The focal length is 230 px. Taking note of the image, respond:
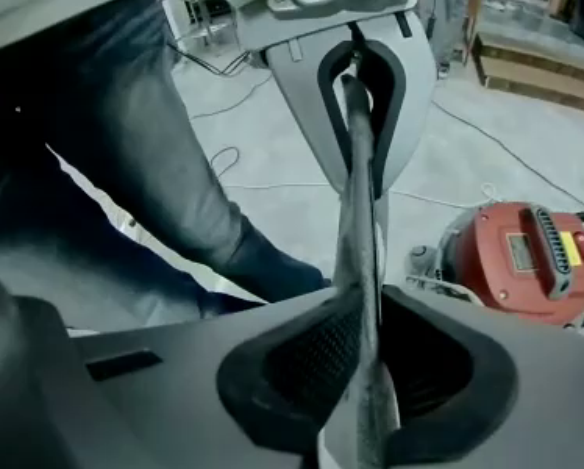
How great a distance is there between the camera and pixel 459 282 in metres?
0.310

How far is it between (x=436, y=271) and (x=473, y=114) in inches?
44.81

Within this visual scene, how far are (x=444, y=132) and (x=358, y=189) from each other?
3.789 feet

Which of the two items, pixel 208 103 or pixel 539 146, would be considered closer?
pixel 539 146

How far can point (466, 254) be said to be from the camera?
0.299 metres

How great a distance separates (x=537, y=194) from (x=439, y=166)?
18.38 inches

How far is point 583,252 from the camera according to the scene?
196 millimetres

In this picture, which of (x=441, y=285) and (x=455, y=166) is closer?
(x=441, y=285)

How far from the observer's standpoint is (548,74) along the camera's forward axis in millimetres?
732

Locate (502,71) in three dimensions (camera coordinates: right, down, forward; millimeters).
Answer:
(1345, -1046, 875)

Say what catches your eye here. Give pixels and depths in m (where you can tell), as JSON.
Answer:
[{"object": "bag", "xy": [358, 286]}, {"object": "red vacuum cleaner", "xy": [533, 261], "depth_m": 0.230}]

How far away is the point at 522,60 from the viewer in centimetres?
82.2

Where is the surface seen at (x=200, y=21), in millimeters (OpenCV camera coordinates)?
(-1561, -2820, 2577)

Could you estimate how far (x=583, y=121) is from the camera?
610 mm

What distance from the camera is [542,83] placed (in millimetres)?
729

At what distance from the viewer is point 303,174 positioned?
1028 mm

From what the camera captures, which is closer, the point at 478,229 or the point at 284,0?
the point at 284,0

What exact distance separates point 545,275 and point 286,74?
1.294 ft
